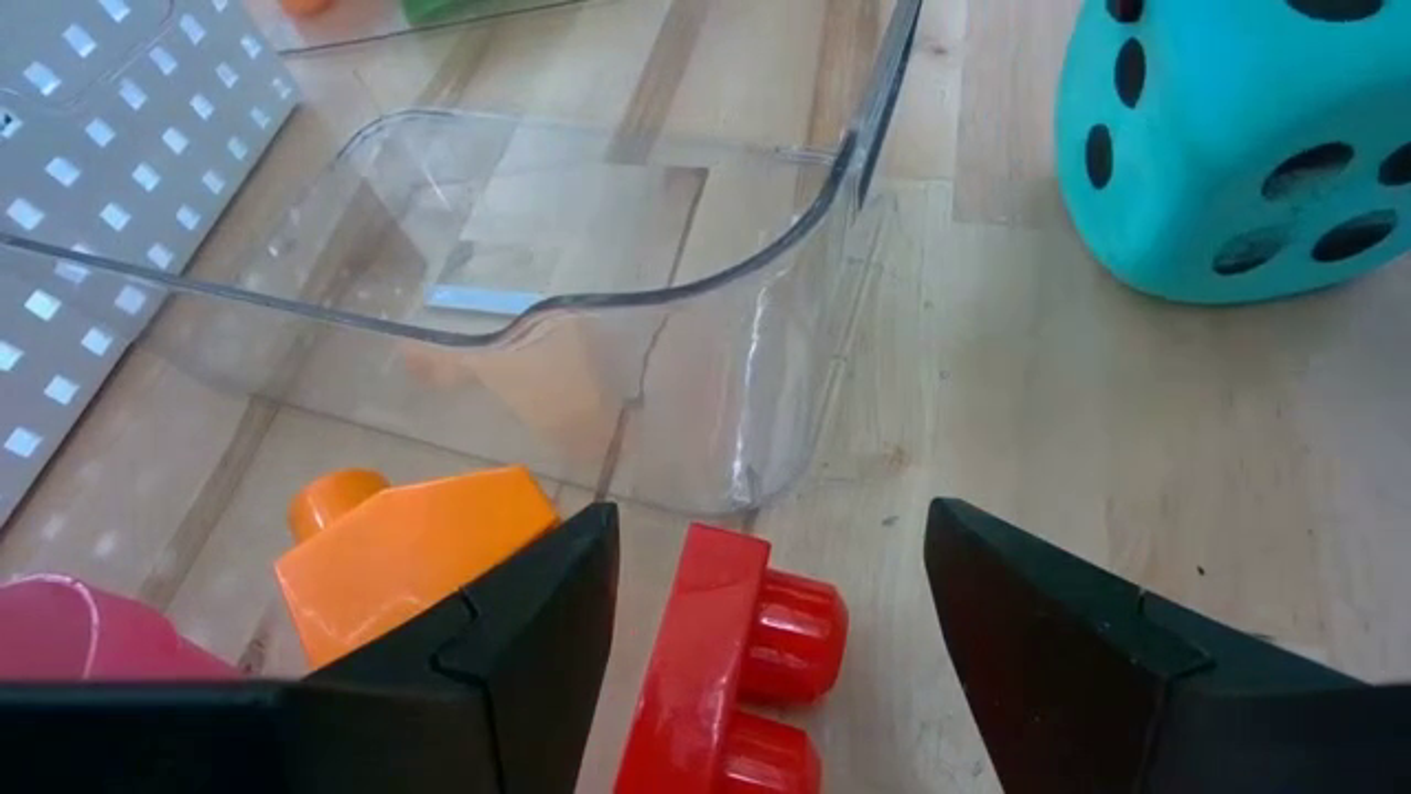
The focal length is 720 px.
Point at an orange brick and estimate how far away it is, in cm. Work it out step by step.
Pixel: (408, 541)
Edge pixels: (282, 594), (513, 466)
Span in pixels = √((513 − 282)² + (594 − 466)²) = 264 px
Real span ≈ 6.2 cm
Distance = focal length × real span / span in pixels = 720 × 6.2 / 264 = 16.9 cm
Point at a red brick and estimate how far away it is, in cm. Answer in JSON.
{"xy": [735, 676], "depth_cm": 14.3}
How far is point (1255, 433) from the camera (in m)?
0.185
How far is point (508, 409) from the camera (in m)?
0.223
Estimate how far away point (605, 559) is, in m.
0.094
